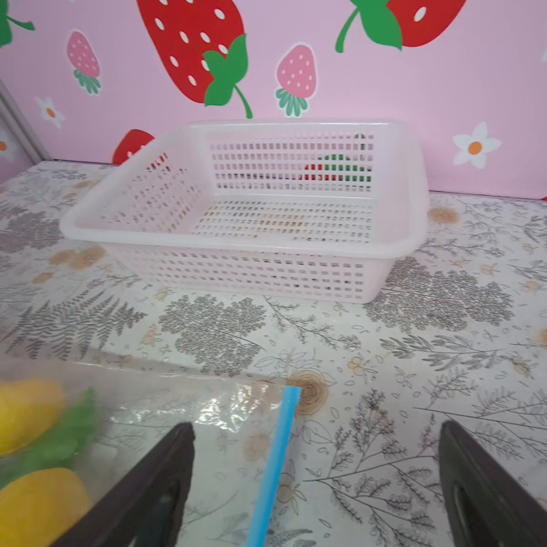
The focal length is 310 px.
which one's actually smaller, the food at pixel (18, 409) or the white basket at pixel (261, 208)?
food
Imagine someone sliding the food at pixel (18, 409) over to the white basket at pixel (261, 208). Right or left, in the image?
right
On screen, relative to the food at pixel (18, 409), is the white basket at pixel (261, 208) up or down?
up
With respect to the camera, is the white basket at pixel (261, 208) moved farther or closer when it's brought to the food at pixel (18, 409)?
closer
